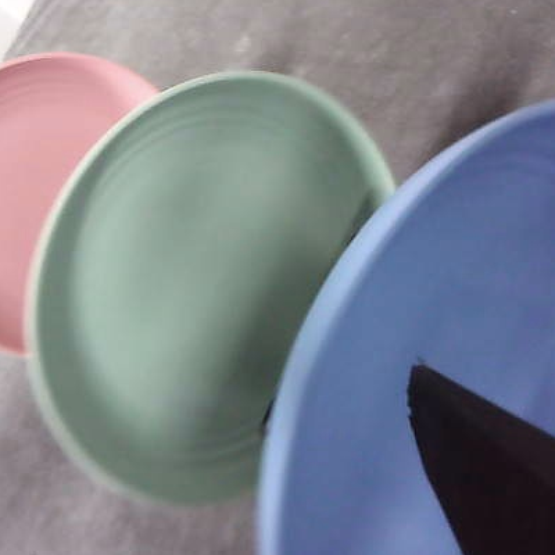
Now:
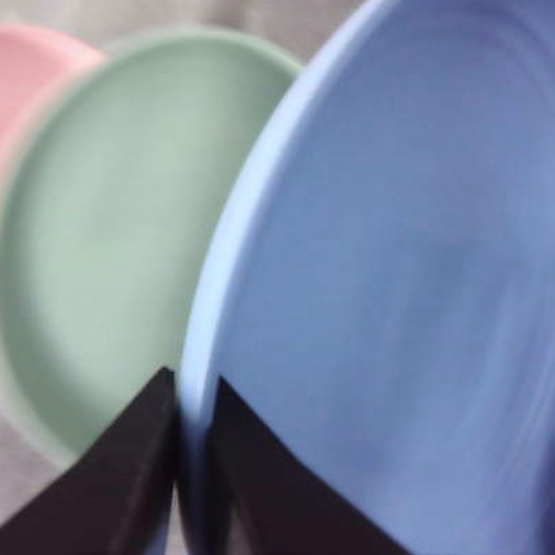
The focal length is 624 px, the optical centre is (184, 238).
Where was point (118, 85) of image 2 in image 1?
[181, 114]
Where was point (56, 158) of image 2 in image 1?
[116, 173]
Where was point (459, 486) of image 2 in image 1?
hidden
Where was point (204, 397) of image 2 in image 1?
moved
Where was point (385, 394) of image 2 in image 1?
hidden
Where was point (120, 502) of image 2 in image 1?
on the gripper
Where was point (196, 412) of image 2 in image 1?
moved
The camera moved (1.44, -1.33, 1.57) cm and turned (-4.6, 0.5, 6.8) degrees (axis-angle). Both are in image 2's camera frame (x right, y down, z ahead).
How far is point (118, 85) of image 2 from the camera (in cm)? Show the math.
In image 1: (181, 114)
Lens distortion: small
With the camera's turn undone = (181, 114) rotated by (4.6, -0.5, -6.8) degrees = (157, 63)
Shift in x = 157 − 118 = 39 px
Pixels from centre = 157 − 184 = -27 px
Depth = (focal length × move right − pixels from centre × move ahead) / shift = (624 × 1.44 − (-27) × 1.57) / 39 = (898.56 − (-42.39)) / 39 = 940.95 / 39 = 24.1 cm
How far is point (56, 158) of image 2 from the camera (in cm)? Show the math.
In image 1: (116, 173)
Lens distortion: small
With the camera's turn undone = (116, 173) rotated by (4.6, -0.5, -6.8) degrees = (99, 131)
Shift in x = 99 − 56 = 43 px
Pixels from centre = 99 − 184 = -85 px
Depth = (focal length × move right − pixels from centre × move ahead) / shift = (624 × 1.44 − (-85) × 1.57) / 43 = (898.56 − (-133.45)) / 43 = 1032.01 / 43 = 24.0 cm
